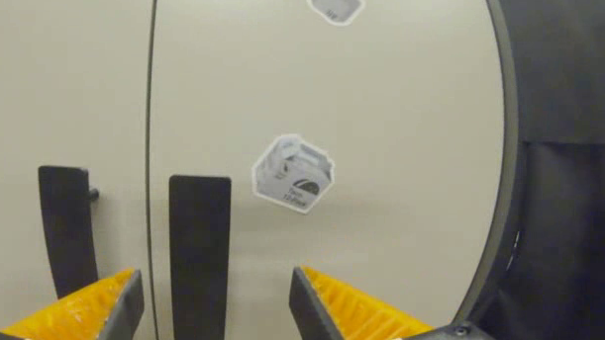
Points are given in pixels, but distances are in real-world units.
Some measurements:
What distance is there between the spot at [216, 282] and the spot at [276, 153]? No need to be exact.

Looks like 9 centimetres.

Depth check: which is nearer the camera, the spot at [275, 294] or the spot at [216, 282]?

The spot at [216, 282] is the nearer one.

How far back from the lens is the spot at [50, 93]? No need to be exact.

Roughly 14 centimetres.

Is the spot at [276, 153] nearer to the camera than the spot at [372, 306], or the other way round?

The spot at [372, 306], it seems.

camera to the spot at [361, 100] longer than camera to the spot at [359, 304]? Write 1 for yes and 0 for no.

1

